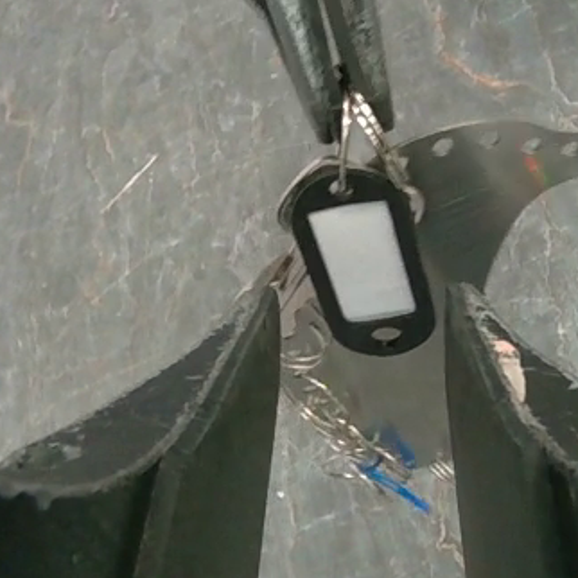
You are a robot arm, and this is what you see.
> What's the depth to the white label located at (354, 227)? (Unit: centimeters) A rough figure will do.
In camera coordinates, the white label located at (354, 227) has a depth of 14 cm.
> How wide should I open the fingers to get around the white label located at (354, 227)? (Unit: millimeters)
The span of the white label located at (354, 227) from edge to edge is 14 mm.
